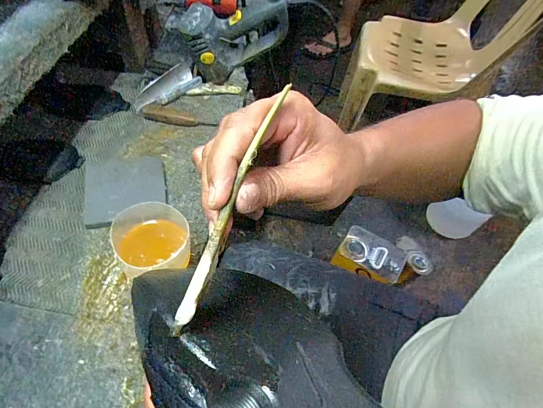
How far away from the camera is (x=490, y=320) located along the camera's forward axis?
287 millimetres

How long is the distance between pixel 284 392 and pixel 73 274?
36.7cm

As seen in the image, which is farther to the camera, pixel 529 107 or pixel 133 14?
pixel 133 14

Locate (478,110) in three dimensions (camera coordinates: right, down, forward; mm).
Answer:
(201, -92, 361)

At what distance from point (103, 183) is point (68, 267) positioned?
139 mm

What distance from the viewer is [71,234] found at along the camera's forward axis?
1.453 feet

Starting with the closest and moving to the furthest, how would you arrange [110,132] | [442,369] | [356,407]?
1. [356,407]
2. [442,369]
3. [110,132]

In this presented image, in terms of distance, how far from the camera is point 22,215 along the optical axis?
1.533ft

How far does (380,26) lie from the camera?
1.158 meters

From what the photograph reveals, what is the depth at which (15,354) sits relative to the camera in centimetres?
36.8

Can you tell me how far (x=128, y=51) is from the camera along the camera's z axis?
2.074 feet

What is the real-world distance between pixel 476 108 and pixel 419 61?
0.872 m

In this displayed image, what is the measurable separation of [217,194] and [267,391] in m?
0.102

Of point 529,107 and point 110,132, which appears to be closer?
point 529,107

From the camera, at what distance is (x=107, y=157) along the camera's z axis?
53.5 centimetres

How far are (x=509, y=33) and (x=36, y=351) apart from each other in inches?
52.87

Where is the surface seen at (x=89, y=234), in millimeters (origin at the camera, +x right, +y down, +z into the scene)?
(-260, 43, 446)

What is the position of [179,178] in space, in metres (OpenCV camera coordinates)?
(-0.150, -0.041, 0.524)

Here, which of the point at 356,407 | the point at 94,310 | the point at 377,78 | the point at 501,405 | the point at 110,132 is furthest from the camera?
the point at 377,78

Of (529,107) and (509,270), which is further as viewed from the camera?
(529,107)

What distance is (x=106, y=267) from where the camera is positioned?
0.426 meters

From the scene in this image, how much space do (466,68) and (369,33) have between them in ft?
0.983

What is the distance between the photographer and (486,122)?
13.72 inches
